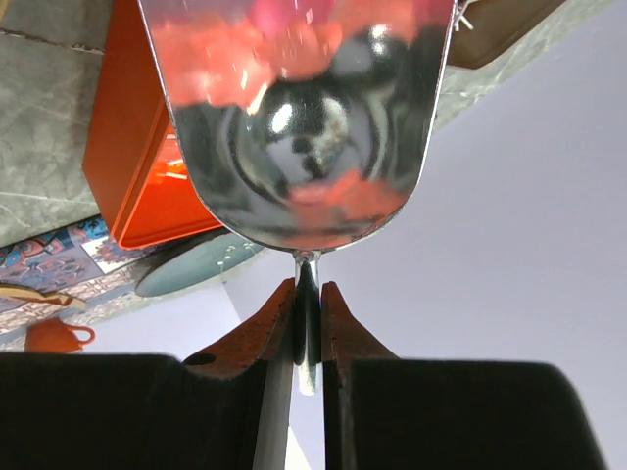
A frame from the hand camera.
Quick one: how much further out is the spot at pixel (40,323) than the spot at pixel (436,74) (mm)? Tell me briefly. 412 mm behind.
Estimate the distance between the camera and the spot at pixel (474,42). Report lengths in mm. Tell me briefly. The spot at pixel (474,42) sits about 277 mm away.
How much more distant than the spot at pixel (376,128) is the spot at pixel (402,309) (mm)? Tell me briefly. Just about 612 mm.
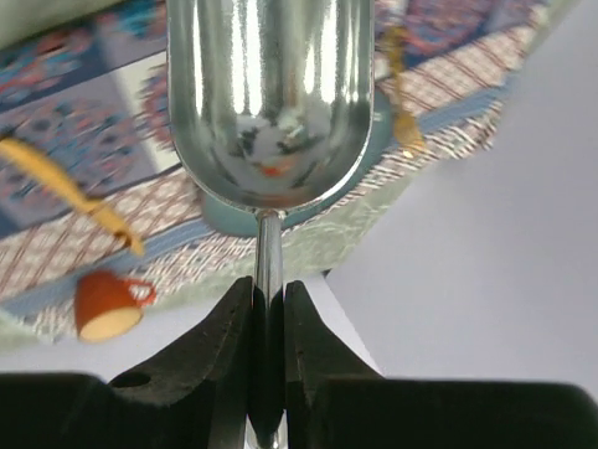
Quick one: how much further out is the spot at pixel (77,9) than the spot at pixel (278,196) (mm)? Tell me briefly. 142 mm behind.
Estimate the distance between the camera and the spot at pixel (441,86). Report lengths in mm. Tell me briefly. The spot at pixel (441,86) sits about 529 mm away.
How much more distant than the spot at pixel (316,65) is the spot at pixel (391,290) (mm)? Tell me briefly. Just about 659 mm.
